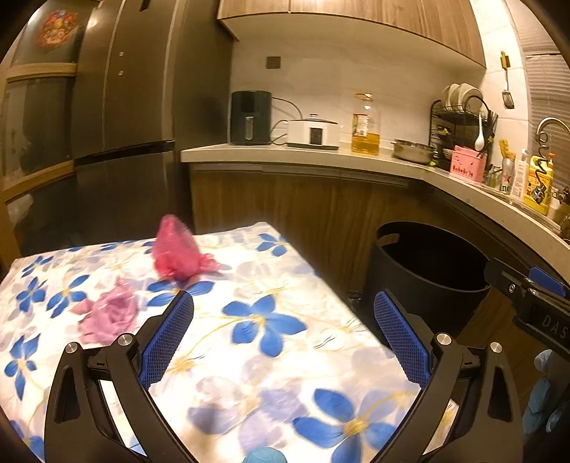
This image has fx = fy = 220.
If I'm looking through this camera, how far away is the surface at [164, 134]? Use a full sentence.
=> Relative to the camera, the surface at [164, 134] sits at a depth of 26.3 in.
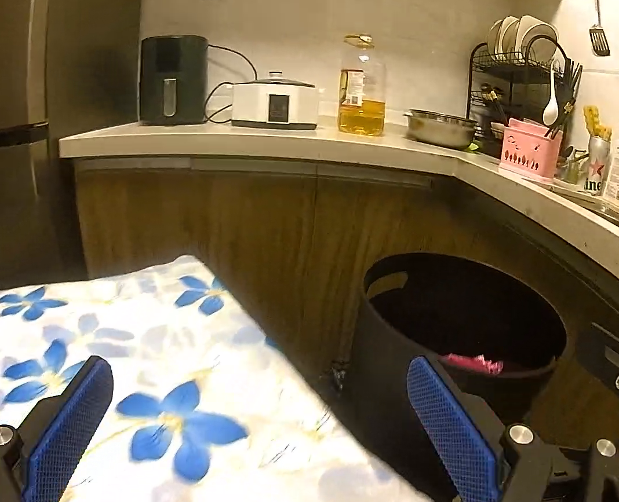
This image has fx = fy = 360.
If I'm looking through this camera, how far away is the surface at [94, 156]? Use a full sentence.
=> Relative to the camera, the surface at [94, 156] sits at a depth of 28.6 in.
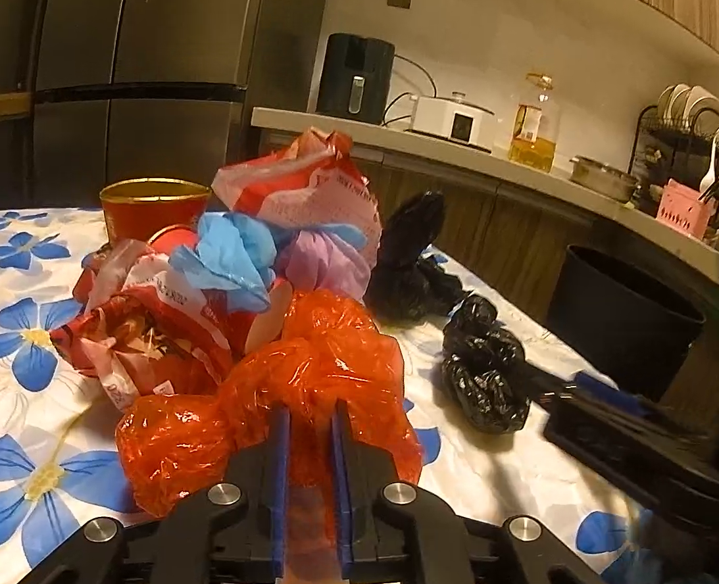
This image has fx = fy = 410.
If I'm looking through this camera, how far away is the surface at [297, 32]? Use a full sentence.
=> Relative to the camera, the surface at [297, 32] sits at a depth of 42.3 in.
